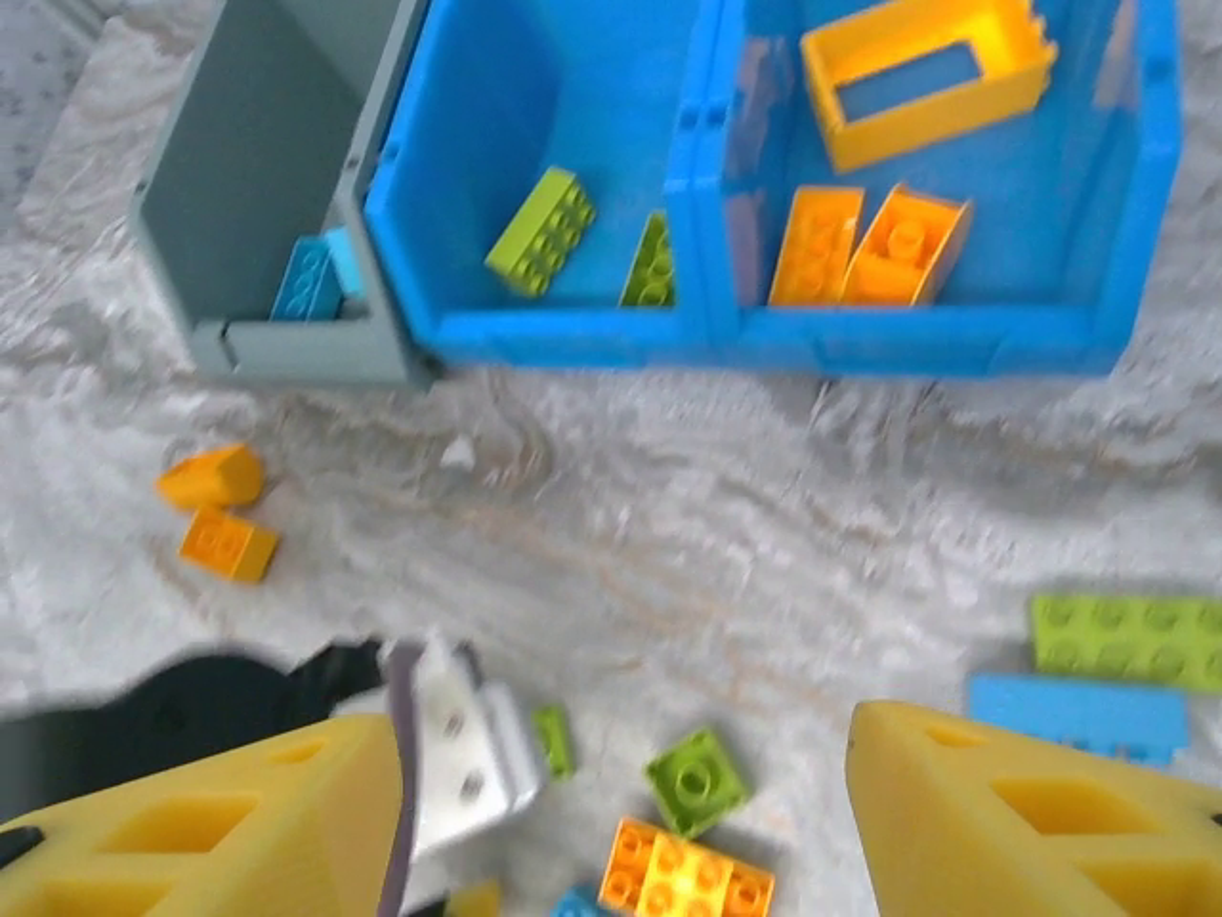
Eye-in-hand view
How far are the small green block at [697, 780] and the bright blue bin at [764, 348] from each other? A rough figure will do. 18 centimeters
How far are the long lime block at [1127, 640] and the grey-blue bin at [249, 172] from each other? A rough figure will do. 50 centimeters
The small green block at [697, 780]: how wide? A rough figure will do. 4 centimeters
If I'm looking through this camera, how far away is the grey-blue bin at [249, 172]? A rough figure will do. 45 centimeters
